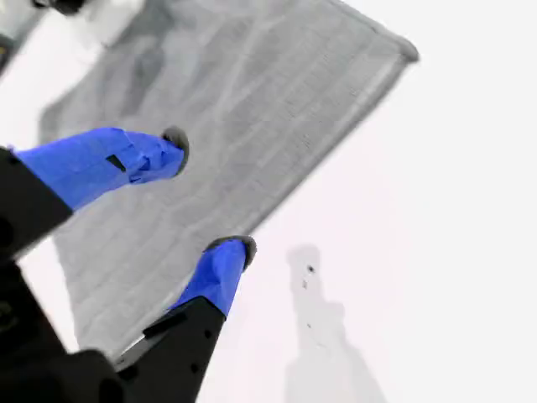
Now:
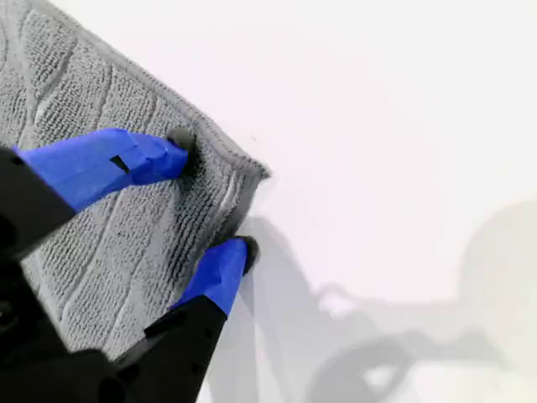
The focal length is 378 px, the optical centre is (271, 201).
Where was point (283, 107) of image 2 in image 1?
[439, 20]
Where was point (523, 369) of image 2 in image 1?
out of view
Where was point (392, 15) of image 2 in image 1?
out of view
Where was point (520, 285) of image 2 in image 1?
out of view
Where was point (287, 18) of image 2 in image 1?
out of view
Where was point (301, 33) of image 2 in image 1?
out of view
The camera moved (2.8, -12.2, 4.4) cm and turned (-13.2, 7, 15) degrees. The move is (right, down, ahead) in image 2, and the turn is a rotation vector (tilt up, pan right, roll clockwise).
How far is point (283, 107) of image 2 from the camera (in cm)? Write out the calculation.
Match in image 1: (439, 20)
Lens distortion: small
Corrected for the turn = (439, 20) rotated by (13.2, -7, -15) degrees = (339, -130)
Disparity in y = -130 - 107 = -237 px
Pixels from centre = -130 - 201 = -331 px
Depth = (focal length * move down - pixels from centre * move ahead) / disparity = (378 * (-12.2) - (-331) * 4.4) / (-237) = (-4611.6 - (-1456.4)) / (-237) = -3155.2 / (-237) = 13.3 cm
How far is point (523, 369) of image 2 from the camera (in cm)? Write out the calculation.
Match in image 1: out of view, so can't triangulate
Depth ~ 11.6 cm
